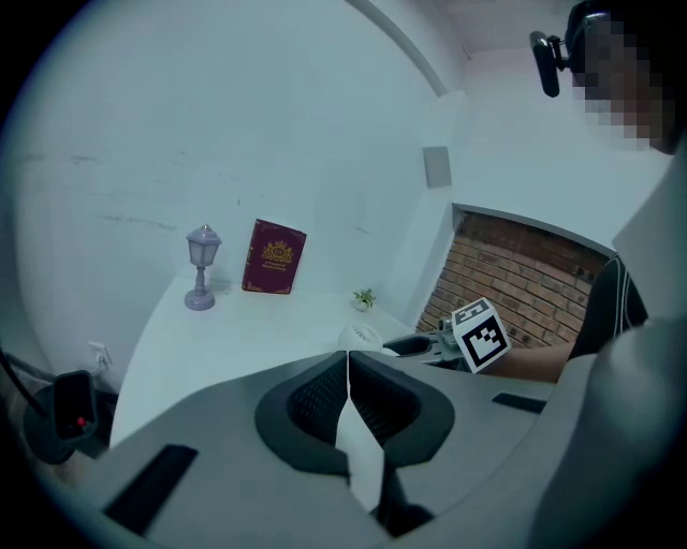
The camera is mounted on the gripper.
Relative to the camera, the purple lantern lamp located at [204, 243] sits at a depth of 26.3 cm.
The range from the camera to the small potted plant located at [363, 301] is 61.3 cm.
